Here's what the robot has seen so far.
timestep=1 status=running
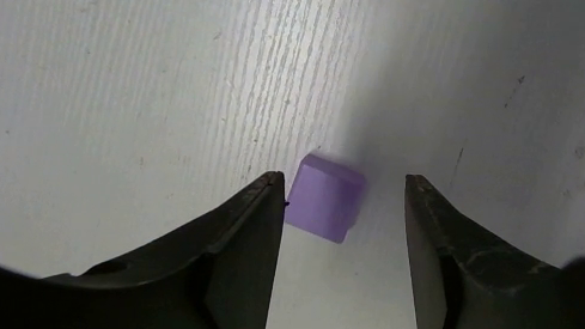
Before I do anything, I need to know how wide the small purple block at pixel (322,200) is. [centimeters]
3.0 cm
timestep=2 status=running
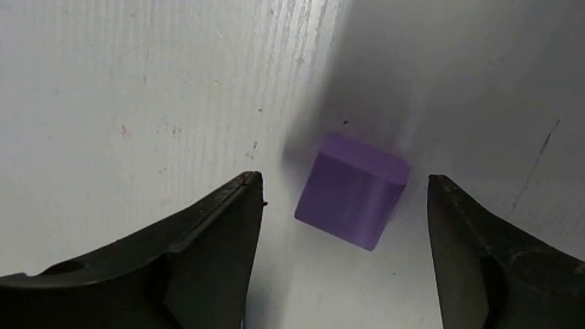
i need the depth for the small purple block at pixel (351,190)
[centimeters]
14.8 cm
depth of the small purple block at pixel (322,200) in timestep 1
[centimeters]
20.4 cm
